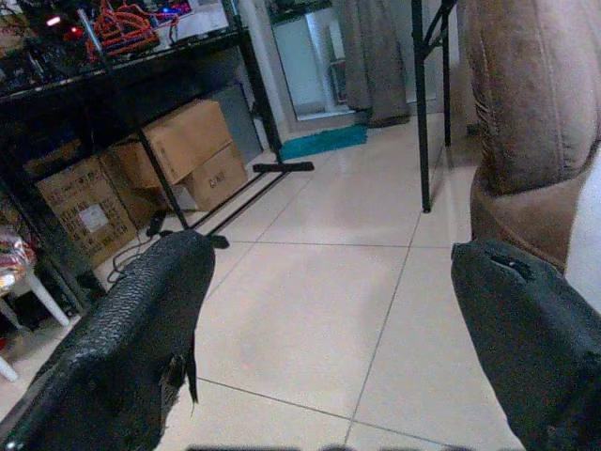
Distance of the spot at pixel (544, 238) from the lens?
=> I'd say 46.8 cm.
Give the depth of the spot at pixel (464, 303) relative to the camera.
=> Approximately 9.4 cm.
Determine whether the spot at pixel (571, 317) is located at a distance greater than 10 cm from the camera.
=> no
